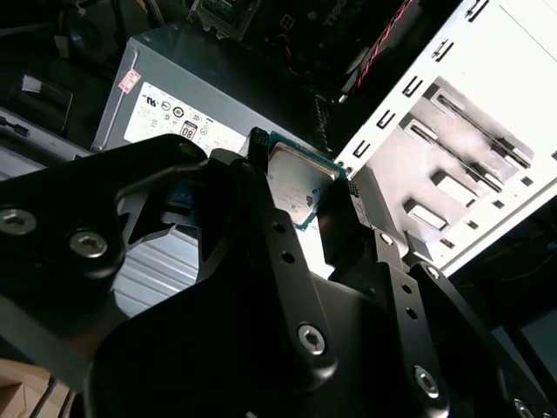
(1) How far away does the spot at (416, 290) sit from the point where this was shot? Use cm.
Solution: 9.9 centimetres
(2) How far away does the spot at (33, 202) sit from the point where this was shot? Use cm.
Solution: 6.7 centimetres
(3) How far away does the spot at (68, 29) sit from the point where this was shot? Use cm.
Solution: 32.3 centimetres
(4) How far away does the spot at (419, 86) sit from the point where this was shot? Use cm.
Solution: 18.8 centimetres
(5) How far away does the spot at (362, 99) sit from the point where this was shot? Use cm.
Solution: 23.0 centimetres
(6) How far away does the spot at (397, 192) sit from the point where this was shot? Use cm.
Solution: 41.6 centimetres
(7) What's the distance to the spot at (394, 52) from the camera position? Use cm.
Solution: 19.2 centimetres
